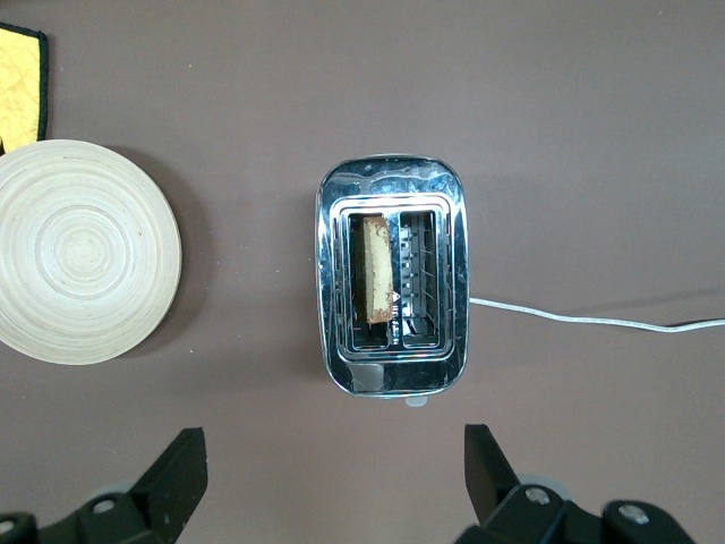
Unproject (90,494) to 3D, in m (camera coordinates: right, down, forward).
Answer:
(-0.415, 0.333, 0.655)

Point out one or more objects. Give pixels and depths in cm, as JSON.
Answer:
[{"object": "toaster", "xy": [391, 183], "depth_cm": 43.5}, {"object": "toast", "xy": [374, 269], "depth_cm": 44.0}]

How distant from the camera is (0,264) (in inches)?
23.95

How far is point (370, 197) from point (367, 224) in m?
0.028

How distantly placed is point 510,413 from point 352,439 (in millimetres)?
235

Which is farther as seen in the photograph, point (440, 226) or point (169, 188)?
point (169, 188)

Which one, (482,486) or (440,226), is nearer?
(482,486)

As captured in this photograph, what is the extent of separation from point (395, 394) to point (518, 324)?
26.1cm

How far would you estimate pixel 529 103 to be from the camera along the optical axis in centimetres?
60.7

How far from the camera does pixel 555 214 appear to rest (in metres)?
0.619

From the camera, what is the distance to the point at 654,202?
617 millimetres

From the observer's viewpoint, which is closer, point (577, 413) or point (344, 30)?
point (344, 30)

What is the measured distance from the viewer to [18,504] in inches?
25.83

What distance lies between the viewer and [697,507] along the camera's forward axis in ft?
2.146

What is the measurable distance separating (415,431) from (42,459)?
559 millimetres

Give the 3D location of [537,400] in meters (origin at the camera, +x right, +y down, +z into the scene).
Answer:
(0.253, 0.186, 0.641)

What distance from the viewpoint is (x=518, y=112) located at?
60.8 centimetres

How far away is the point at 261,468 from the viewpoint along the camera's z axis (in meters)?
0.650
